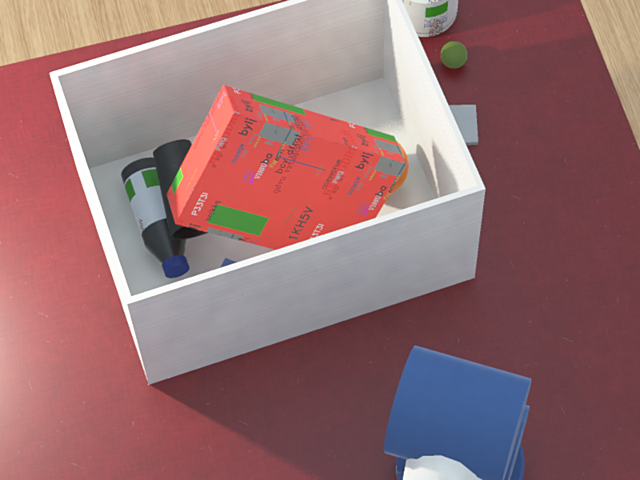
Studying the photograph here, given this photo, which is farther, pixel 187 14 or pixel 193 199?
pixel 187 14

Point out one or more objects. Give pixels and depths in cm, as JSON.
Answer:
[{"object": "bottle", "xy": [154, 217], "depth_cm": 216.7}]

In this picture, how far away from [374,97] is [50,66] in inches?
16.06

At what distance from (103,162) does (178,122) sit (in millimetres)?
107

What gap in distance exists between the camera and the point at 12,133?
7.496ft

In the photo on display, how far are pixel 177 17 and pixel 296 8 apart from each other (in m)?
1.001

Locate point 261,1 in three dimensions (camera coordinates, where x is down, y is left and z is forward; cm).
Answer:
(-39.7, 9.8, 309.1)

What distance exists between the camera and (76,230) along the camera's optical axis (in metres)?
2.223

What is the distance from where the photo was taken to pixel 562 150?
7.406 feet

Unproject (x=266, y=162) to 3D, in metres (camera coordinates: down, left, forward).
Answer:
(-0.086, 0.059, 2.042)

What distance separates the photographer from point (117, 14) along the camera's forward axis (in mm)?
3086

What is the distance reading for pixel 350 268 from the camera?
2045mm

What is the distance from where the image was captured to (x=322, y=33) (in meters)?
2.170

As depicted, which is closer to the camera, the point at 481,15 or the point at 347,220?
the point at 347,220

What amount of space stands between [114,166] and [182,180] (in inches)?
8.10

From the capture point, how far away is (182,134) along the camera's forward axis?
226.0 centimetres

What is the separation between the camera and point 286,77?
2.228 m

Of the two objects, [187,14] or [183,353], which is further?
[187,14]
